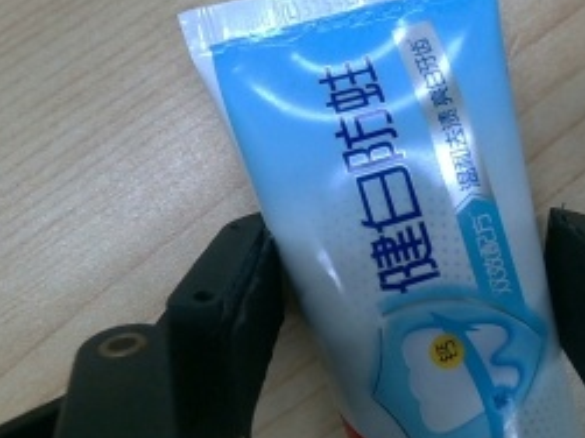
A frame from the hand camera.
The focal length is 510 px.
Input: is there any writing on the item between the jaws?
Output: yes, there is
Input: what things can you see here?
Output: a tube with chinese writing on it, black gripper jaws, and a light wood-grain surface.
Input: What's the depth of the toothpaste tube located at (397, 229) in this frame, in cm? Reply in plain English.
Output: The toothpaste tube located at (397, 229) has a depth from the camera of 9 centimetres.
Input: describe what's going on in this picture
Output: a blue and white tube with chinese characters and a tooth picture sits between two black gripper jaws. underneath is a pale surface with a wood grain. a bit of something red peeks out near the bottom edge.
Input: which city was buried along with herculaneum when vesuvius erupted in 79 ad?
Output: pompeii
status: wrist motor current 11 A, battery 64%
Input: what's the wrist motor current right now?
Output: 11 A
